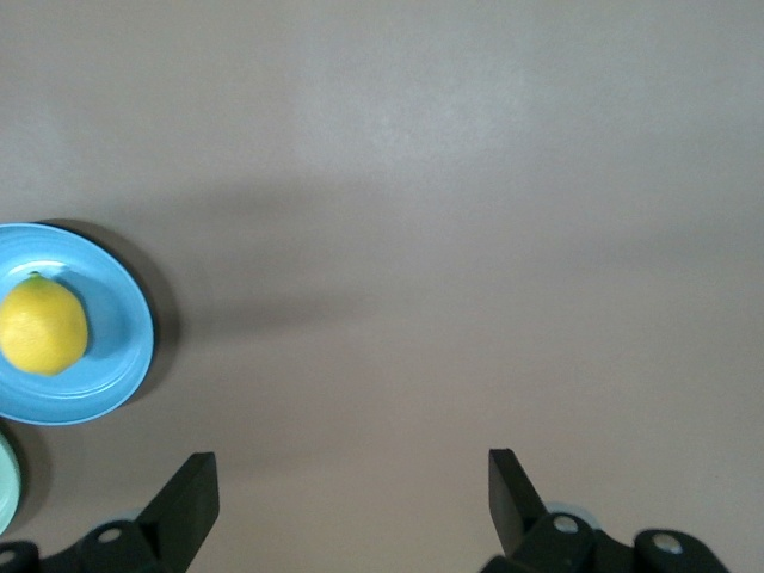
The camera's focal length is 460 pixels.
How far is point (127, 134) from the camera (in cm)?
40.8
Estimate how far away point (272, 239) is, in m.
0.445
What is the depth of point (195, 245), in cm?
44.0
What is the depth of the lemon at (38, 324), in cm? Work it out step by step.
Actual size ~ 7.8 cm
Edges: (8, 295), (76, 362)
Apparent size = sqrt((76 - 8)**2 + (362 - 295)**2) = 95 px
Depth = focal length * actual size / apparent size = 460 * 7.8 / 95 = 37.8 cm
